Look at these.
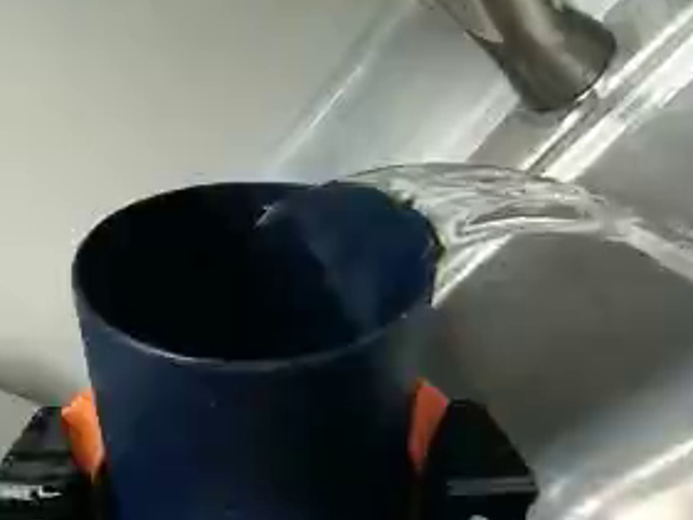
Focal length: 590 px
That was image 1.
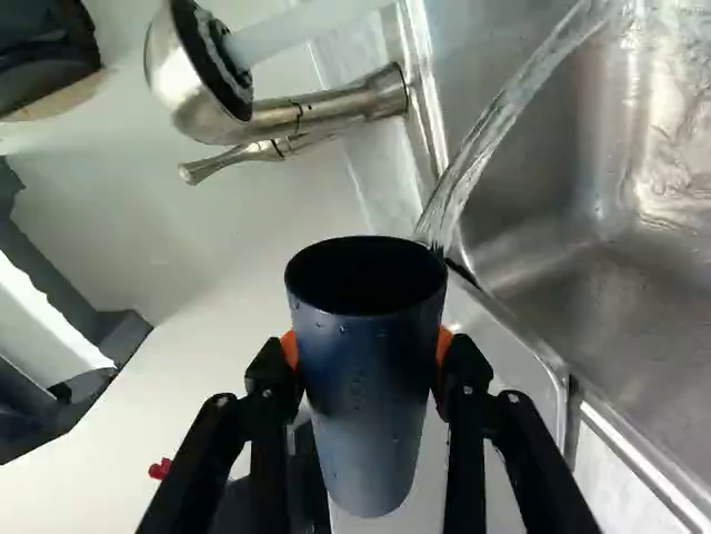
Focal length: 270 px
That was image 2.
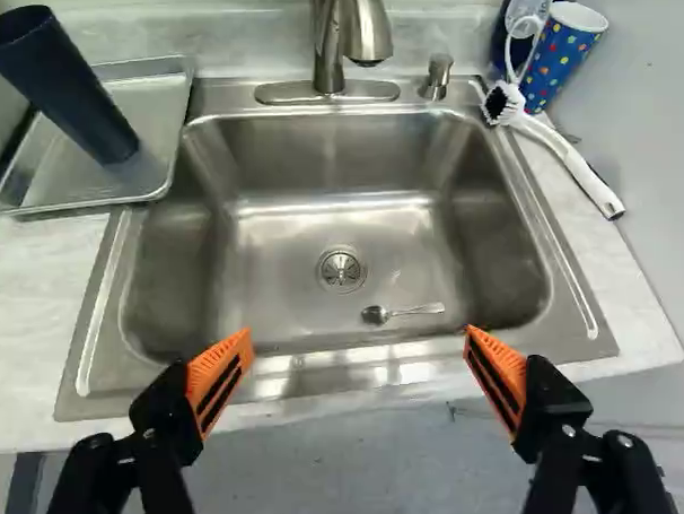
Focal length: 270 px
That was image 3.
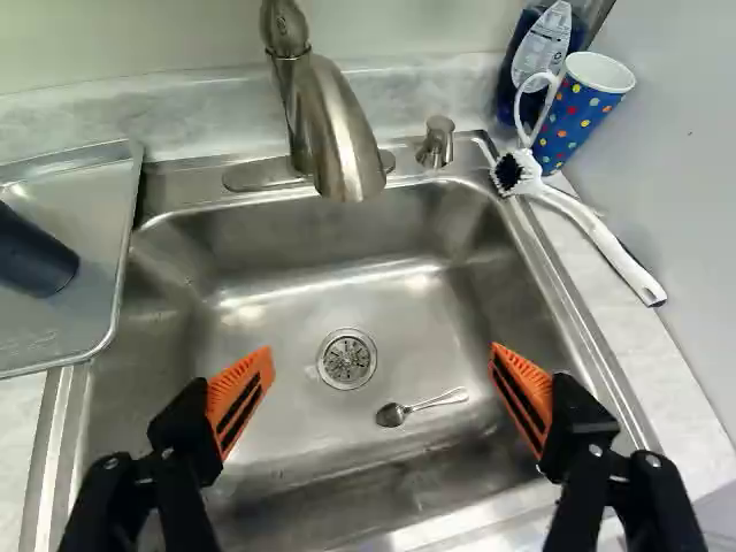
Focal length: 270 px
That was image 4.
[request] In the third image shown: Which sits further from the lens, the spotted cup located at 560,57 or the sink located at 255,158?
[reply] The sink, it's more distant.
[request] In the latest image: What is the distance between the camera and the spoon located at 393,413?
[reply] 47.6cm or so.
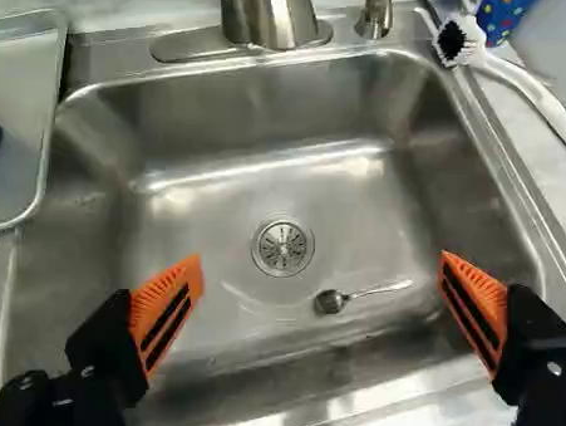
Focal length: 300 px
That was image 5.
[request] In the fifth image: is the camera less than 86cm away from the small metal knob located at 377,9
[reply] yep
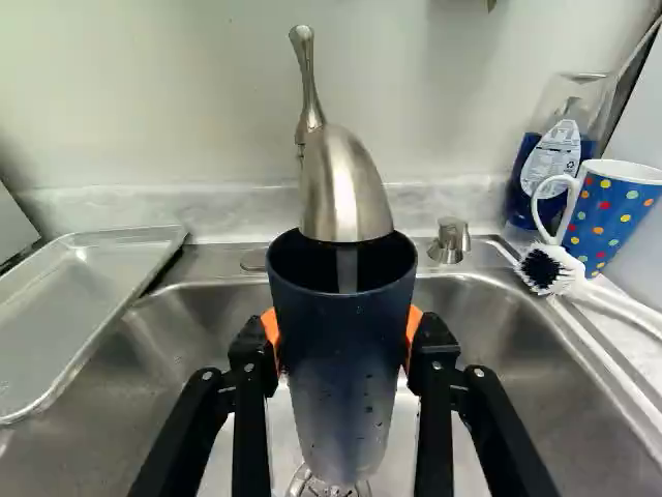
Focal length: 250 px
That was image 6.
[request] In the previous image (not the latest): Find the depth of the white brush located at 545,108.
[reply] The white brush located at 545,108 sits about 34.9cm away.
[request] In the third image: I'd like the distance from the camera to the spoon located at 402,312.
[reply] I'd estimate 52.7cm.
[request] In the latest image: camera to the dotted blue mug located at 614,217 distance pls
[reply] Close to 28.2cm.
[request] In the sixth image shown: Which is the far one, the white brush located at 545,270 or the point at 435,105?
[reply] I'd go with the point at 435,105.
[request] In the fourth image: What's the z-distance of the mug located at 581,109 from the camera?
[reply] Its depth is about 34.0cm.
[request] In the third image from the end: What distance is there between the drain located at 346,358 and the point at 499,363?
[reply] About 38.8cm apart.
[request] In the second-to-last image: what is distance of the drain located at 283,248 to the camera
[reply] 54.2cm from the camera.
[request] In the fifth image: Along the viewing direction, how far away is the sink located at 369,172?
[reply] 57.1cm or so.
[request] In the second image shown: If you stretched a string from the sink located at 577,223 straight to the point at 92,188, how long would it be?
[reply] They're about 66.7cm apart.
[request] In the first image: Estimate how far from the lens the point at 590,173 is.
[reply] About 35.3cm.
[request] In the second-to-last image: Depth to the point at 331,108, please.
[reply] Looks like 49.8cm.
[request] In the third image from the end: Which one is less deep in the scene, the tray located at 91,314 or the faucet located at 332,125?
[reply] The closer one is the faucet.
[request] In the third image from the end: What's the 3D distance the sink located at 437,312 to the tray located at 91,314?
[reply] ~50.9cm
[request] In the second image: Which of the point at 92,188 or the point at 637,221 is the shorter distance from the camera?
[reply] The point at 637,221 is nearer the lens.
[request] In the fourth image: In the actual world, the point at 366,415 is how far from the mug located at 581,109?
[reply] 54.2cm or so.
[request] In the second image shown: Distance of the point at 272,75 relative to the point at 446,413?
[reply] The distance is about 44.4cm.
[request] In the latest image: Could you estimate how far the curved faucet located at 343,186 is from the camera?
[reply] Maybe 12.5cm.
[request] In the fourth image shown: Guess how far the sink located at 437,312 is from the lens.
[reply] Roughly 55.8cm.
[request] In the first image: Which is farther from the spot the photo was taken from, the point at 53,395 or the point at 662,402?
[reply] The point at 53,395 is farther.
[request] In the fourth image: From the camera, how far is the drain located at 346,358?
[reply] I'd say 51.8cm.
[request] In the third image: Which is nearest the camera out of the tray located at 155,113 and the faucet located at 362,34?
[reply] The faucet, by the look of it.
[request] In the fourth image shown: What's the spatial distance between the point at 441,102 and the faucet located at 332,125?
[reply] roughly 36.4cm
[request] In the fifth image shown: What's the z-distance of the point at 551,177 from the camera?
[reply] 33.1cm.
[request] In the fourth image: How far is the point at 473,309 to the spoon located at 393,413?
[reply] roughly 23.9cm
